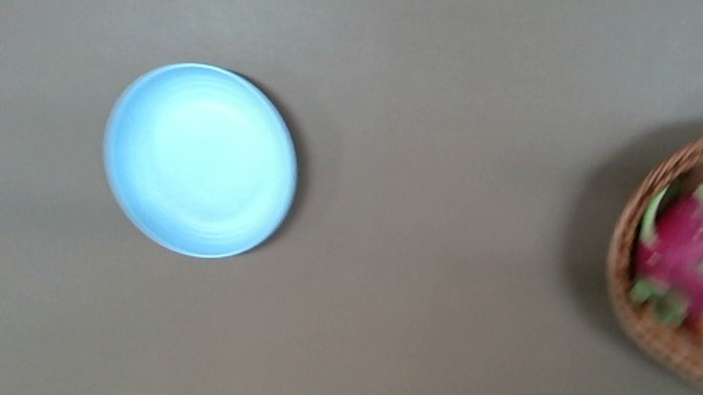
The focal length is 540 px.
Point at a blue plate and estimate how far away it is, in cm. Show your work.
Location: (200, 153)
Opposite edges: (200, 65), (200, 257)
Apparent span = 257 - 65 = 192 px
True span ≈ 19.8 cm
Depth = focal length * true span / apparent span = 540 * 19.8 / 192 = 55.7 cm
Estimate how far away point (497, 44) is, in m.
0.52
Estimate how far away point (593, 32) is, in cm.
50.6
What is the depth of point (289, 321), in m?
0.63
